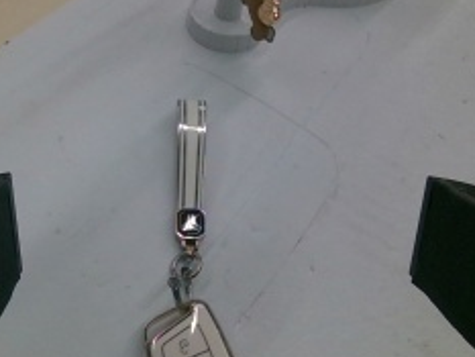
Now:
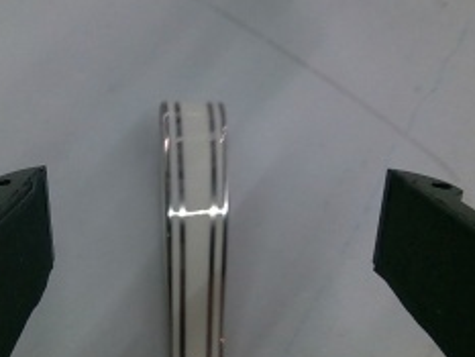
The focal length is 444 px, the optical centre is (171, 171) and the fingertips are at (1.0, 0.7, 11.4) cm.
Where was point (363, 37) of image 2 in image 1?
[282, 85]
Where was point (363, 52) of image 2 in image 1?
[282, 91]
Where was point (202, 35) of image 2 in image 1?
[199, 82]
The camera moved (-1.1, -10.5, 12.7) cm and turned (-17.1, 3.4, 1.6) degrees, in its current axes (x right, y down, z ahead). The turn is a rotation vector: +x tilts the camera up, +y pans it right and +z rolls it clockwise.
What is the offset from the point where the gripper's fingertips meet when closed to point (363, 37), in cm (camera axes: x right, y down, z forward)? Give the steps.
Same point in image 1: (282, 85)
Lens distortion: small
Corrected for the turn = (282, 85) rotated by (17.1, -3.4, -1.6) degrees = (260, -67)
Disparity in y = -67 - 37 = -104 px
Pixels from centre = -67 - 171 = -238 px
Depth = (focal length × move down - pixels from centre × move ahead) / disparity = (444 × (-10.5) - (-238) × 12.7) / (-104) = (-4662 - (-3022.6)) / (-104) = -1639.4 / (-104) = 15.8 cm
Right of the camera = (x - centre x) × depth / focal length = (363 - 171) × 15.8 / 444 = 6.8 cm
Down from the camera = (y - centre y) × depth / focal length = (37 - 171) × 15.8 / 444 = -4.8 cm
From the fingertips = (right, down, depth) - fingertips = (6.8, -4.8, 15.8) - (1.0, 0.7, 11.4) = (5.8, -5.5, 4.4) cm
Is that point where the fingertips would close? no
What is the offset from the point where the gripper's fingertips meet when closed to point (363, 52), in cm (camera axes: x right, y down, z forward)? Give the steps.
Same point in image 1: (282, 91)
Lens distortion: small
Corrected for the turn = (282, 91) rotated by (17.1, -3.4, -1.6) degrees = (260, -59)
Disparity in y = -59 - 52 = -111 px
Pixels from centre = -59 - 171 = -230 px
Depth = (focal length × move down - pixels from centre × move ahead) / disparity = (444 × (-10.5) - (-230) × 12.7) / (-111) = (-4662 - (-2921)) / (-111) = -1741 / (-111) = 15.7 cm
Right of the camera = (x - centre x) × depth / focal length = (363 - 171) × 15.7 / 444 = 6.8 cm
Down from the camera = (y - centre y) × depth / focal length = (52 - 171) × 15.7 / 444 = -4.2 cm
From the fingertips = (right, down, depth) - fingertips = (6.8, -4.2, 15.7) - (1.0, 0.7, 11.4) = (5.8, -4.9, 4.3) cm
Is that point where the fingertips would close? no
